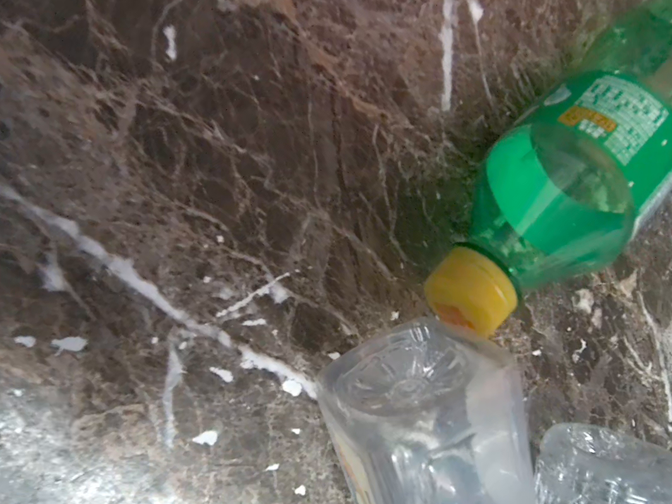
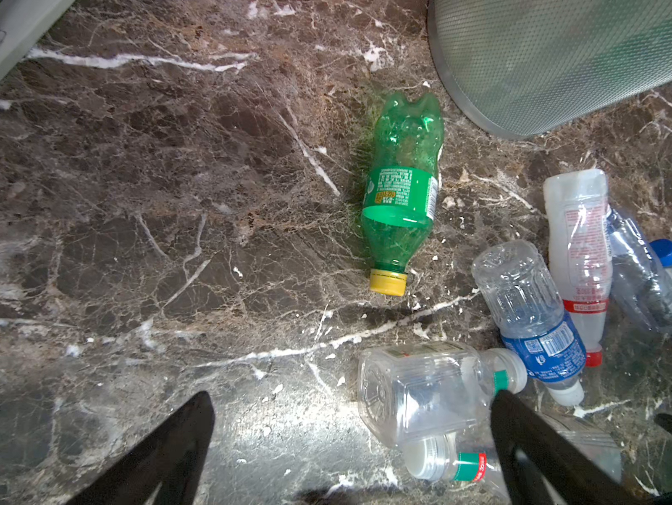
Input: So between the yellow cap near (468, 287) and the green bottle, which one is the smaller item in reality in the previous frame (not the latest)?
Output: the yellow cap
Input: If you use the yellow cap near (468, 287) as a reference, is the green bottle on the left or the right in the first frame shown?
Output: right
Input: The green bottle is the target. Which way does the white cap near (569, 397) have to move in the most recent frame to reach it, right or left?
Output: left
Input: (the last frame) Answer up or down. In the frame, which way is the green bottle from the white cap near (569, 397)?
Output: up
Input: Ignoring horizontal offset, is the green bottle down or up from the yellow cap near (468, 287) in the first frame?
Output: up
